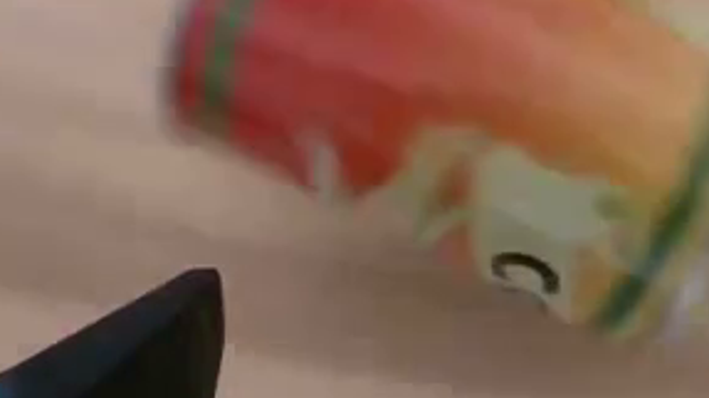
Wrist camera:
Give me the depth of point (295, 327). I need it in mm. Around 209mm.
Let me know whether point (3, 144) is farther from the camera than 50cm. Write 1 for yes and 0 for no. 0
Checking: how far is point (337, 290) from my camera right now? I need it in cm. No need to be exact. 21cm, roughly.
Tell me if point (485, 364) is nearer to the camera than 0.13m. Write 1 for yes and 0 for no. 0
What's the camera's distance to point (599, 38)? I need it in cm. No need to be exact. Maybe 13cm.
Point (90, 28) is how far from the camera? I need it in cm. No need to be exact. The depth is 22cm.
